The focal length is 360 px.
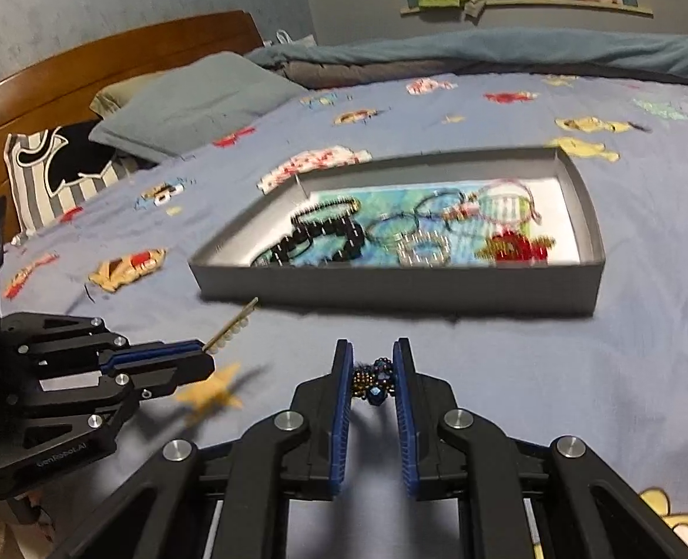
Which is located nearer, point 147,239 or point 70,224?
point 147,239

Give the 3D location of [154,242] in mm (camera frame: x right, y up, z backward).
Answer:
(-253, 47, -433)

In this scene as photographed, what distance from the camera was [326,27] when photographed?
6.872ft

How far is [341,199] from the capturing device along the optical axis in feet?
1.227

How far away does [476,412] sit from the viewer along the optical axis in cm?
13.8

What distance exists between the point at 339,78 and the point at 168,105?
60.6 centimetres

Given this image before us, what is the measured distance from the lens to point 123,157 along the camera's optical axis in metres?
0.867

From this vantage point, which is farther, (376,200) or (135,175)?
(135,175)

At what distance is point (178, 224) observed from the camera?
45.5cm

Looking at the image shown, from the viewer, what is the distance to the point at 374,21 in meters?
1.948

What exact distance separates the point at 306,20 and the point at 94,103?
1.686m

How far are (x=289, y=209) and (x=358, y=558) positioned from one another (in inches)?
13.81

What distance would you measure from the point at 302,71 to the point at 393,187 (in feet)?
3.678

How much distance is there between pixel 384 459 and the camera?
13.7 cm

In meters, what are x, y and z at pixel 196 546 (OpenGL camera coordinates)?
(-0.032, -0.057, -0.056)

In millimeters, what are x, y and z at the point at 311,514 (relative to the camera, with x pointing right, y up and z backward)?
(-15, -98, -128)

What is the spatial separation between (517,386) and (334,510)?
9.5 cm

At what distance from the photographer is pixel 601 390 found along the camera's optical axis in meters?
0.119

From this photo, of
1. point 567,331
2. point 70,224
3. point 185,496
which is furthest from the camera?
point 70,224

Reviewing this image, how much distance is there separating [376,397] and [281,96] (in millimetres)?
1220

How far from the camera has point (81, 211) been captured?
2.219ft

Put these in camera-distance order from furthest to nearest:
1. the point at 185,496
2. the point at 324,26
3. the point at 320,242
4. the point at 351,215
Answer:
the point at 324,26 → the point at 351,215 → the point at 320,242 → the point at 185,496
